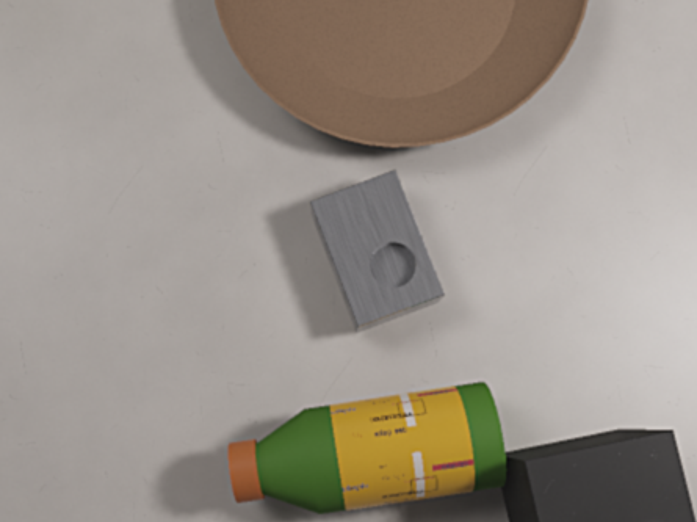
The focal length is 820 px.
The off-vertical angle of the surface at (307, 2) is 90 degrees.
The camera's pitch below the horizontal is 79 degrees.
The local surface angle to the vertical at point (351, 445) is 79 degrees.
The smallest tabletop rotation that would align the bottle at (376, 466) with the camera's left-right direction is 9 degrees.
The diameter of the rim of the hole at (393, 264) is 23 millimeters.
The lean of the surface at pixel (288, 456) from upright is 60 degrees.
